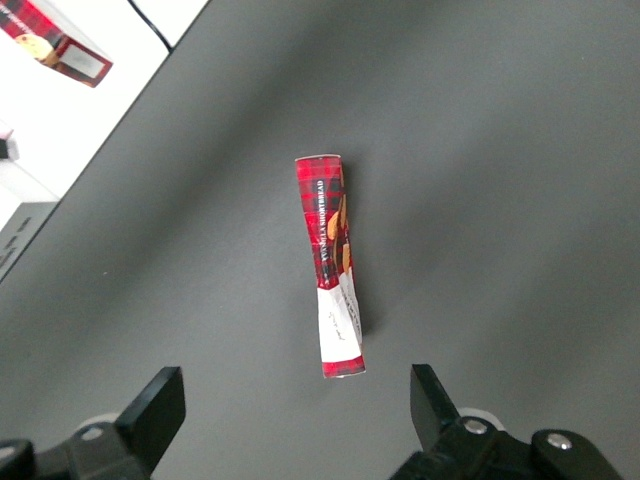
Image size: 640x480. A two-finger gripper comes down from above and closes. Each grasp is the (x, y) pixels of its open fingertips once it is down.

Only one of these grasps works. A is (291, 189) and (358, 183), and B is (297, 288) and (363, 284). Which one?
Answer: B

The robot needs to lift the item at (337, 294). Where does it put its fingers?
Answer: [[305, 270], [348, 264]]

